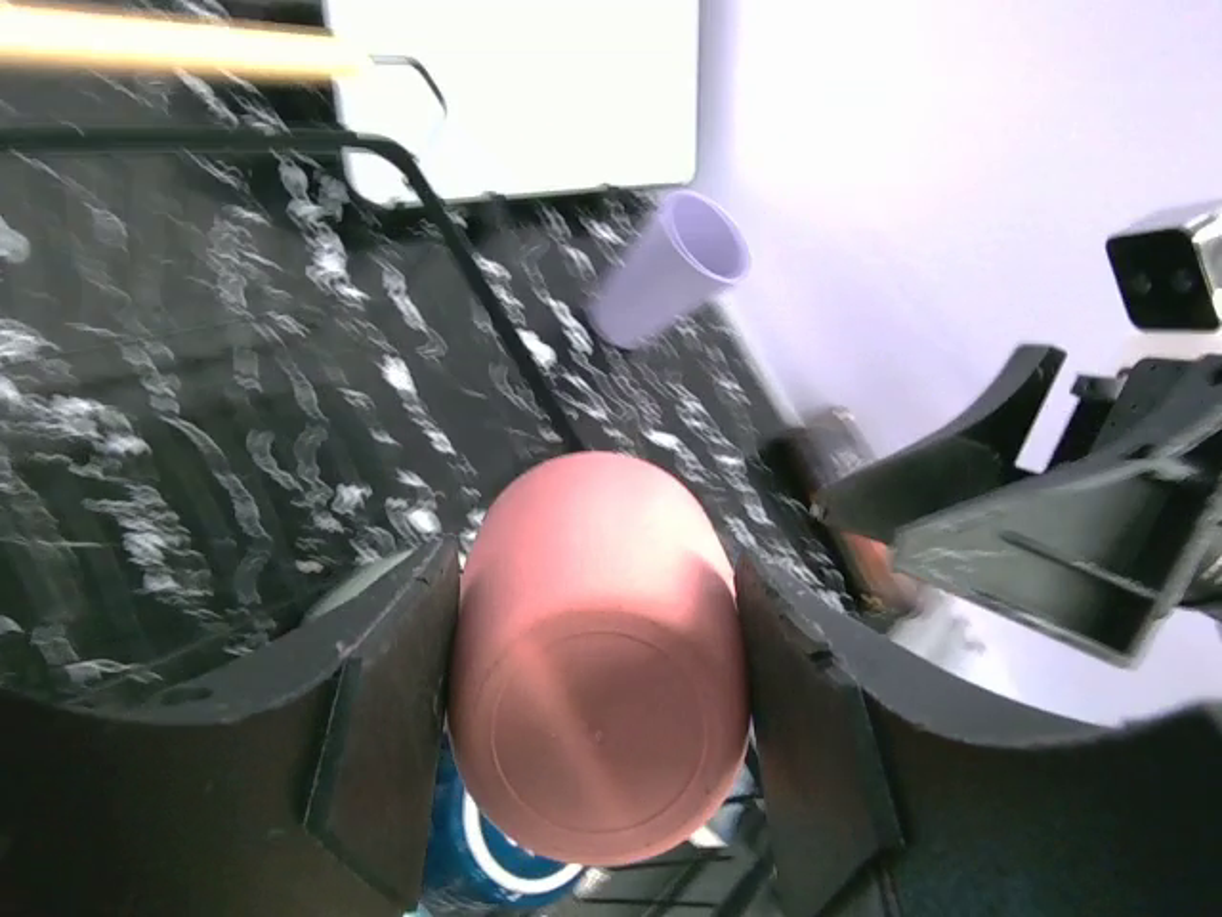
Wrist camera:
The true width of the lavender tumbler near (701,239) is 8 centimeters.
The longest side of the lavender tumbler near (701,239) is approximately 14 centimeters.
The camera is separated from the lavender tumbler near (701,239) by 63 centimeters.
